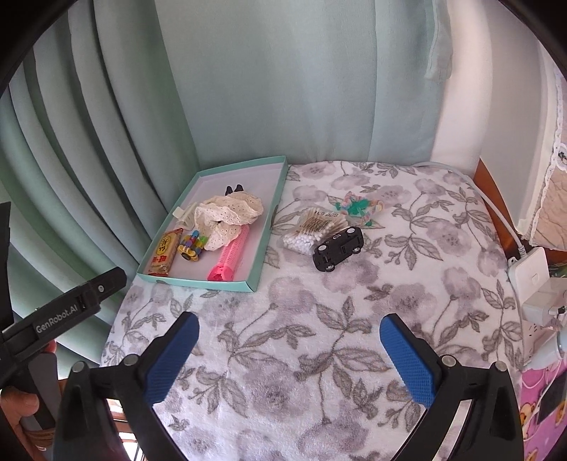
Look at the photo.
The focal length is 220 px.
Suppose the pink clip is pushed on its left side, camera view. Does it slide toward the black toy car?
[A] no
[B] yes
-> B
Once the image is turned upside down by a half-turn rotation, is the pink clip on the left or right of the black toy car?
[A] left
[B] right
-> B
